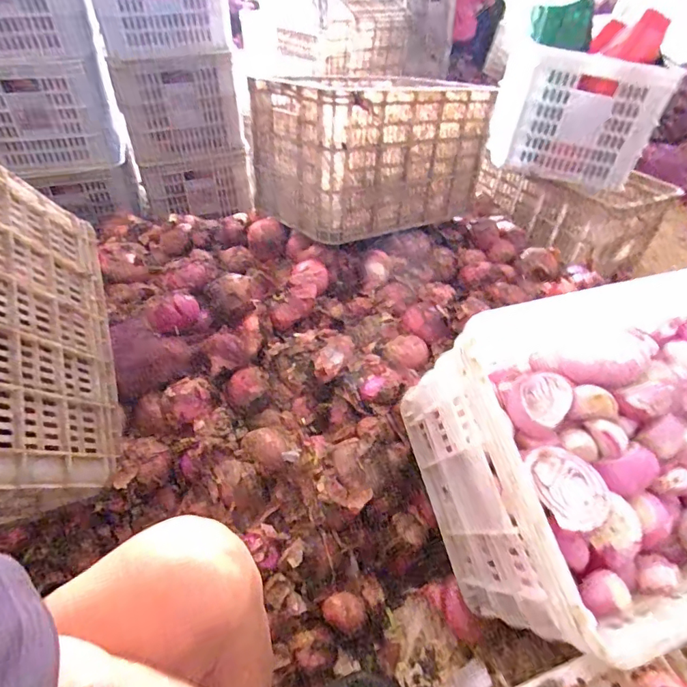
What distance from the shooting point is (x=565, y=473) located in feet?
1.74

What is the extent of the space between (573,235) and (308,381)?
87.9 cm

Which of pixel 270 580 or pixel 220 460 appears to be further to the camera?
pixel 220 460

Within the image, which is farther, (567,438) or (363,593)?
(363,593)

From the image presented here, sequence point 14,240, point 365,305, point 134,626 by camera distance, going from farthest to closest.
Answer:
point 365,305
point 14,240
point 134,626

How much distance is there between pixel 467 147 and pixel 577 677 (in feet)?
3.45

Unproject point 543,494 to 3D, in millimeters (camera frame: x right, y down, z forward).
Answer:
(219, 165, 521)

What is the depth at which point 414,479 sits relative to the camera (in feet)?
2.54

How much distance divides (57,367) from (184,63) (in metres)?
1.07

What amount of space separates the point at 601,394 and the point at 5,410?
0.74 m

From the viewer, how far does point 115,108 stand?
152.8 cm

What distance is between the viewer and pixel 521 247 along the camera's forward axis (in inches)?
48.68

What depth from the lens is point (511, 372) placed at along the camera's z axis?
0.72 m

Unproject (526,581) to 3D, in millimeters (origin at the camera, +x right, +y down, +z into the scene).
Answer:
(200, 260, 521)

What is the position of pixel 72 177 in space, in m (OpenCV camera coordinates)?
(-0.809, -0.495, 1.419)

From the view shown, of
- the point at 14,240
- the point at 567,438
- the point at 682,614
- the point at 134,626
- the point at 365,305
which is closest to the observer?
the point at 134,626

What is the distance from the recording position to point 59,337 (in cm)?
72.0

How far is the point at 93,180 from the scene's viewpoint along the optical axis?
1442 mm

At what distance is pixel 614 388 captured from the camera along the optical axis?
1.990ft

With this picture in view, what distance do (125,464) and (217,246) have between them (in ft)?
2.13

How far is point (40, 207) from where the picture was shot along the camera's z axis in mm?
757

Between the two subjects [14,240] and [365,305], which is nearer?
[14,240]

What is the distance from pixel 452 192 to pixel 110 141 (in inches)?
39.58
